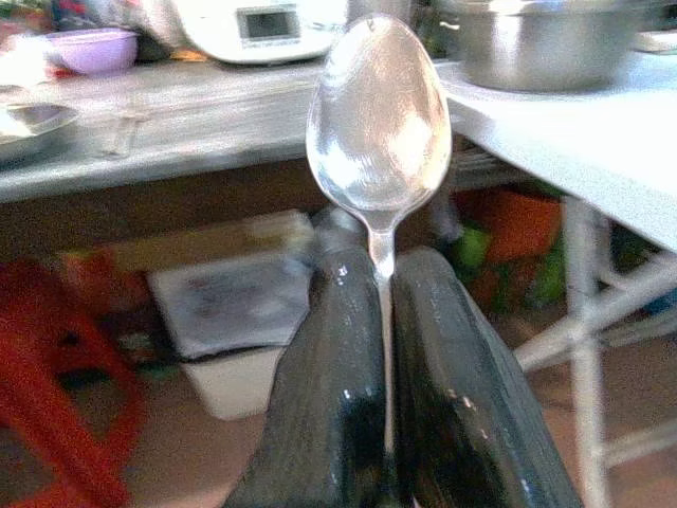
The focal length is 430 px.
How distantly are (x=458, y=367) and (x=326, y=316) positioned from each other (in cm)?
2.2

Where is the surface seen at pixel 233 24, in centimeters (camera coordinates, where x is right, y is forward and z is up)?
(-18.9, 75.2, 38.7)

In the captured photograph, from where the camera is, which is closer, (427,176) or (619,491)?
(427,176)

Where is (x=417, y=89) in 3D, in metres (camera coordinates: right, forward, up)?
(0.022, 0.122, 0.045)

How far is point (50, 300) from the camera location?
769mm

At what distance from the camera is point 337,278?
0.267ft

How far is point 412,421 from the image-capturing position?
0.07 m

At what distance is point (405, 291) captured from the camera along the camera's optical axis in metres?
0.08

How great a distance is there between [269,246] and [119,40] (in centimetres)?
52.5

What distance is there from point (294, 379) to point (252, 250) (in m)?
1.01

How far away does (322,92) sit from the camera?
126mm

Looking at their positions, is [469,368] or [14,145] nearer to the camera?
[469,368]

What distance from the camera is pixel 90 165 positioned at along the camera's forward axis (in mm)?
412

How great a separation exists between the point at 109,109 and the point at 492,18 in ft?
1.68

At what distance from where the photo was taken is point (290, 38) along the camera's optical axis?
29.92 inches

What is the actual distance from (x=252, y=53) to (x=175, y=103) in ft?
0.69

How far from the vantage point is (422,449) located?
65 mm

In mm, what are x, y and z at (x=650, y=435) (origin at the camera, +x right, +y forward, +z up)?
(610, 846, -376)

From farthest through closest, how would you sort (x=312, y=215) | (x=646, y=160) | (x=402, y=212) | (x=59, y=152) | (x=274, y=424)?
1. (x=312, y=215)
2. (x=59, y=152)
3. (x=646, y=160)
4. (x=402, y=212)
5. (x=274, y=424)

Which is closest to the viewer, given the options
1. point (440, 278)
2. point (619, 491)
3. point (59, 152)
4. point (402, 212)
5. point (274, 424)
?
point (274, 424)

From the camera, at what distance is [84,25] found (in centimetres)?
86.0

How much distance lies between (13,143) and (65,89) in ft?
1.34

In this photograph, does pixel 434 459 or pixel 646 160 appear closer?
pixel 434 459
